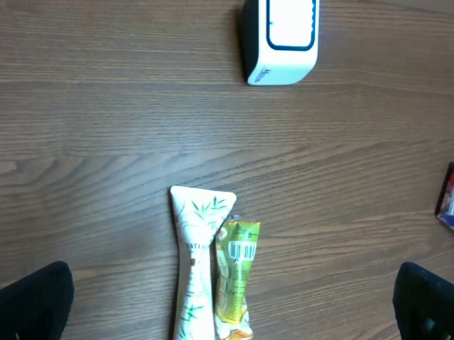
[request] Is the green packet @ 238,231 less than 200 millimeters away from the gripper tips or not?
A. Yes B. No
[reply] B
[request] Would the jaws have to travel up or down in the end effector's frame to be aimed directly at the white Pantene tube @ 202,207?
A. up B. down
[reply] B
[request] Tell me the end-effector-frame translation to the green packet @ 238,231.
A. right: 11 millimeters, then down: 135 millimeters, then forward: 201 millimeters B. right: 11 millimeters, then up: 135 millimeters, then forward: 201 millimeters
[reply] A
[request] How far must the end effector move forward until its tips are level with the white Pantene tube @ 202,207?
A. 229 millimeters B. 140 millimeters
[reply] A
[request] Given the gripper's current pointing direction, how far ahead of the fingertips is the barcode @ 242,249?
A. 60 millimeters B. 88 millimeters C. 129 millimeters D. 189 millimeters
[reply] D
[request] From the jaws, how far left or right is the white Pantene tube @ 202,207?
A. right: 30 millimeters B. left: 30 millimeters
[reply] B
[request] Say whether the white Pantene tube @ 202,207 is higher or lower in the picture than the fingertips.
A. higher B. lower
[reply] A
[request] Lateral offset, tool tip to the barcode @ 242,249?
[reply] Right: 15 millimeters
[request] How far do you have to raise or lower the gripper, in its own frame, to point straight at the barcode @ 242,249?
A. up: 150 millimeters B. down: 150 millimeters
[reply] B
